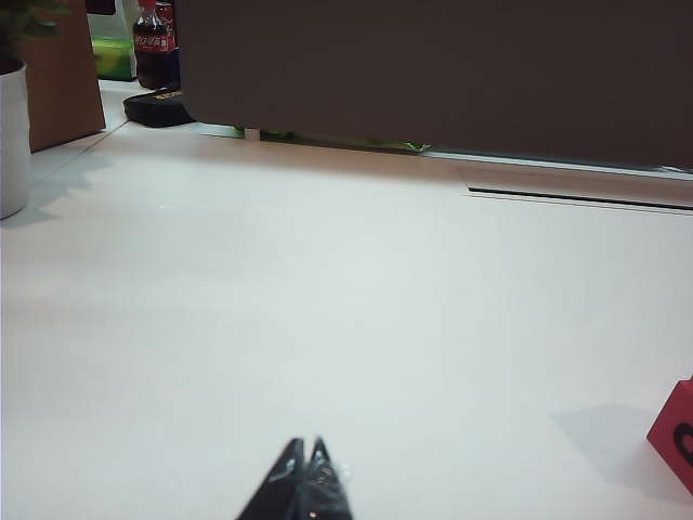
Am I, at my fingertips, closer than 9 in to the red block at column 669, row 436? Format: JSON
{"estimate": false}
